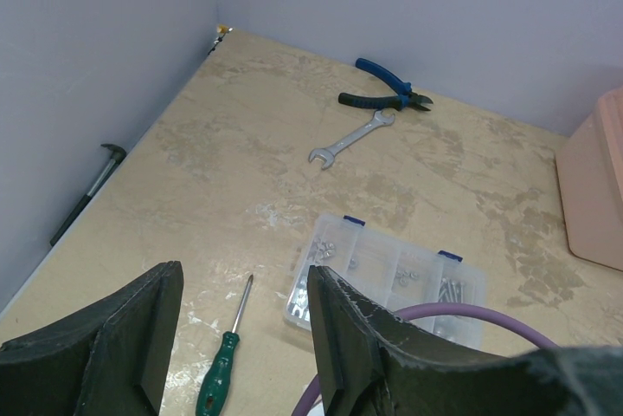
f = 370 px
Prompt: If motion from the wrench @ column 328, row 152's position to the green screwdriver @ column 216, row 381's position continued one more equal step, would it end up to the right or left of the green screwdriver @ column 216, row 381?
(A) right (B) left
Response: B

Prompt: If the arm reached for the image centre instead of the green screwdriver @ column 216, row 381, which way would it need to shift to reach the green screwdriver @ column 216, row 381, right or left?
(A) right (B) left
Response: B

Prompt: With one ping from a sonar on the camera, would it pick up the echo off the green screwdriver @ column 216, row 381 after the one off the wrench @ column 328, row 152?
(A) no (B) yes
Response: A

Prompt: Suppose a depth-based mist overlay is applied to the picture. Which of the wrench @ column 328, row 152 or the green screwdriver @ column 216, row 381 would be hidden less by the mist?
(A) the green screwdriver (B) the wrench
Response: A

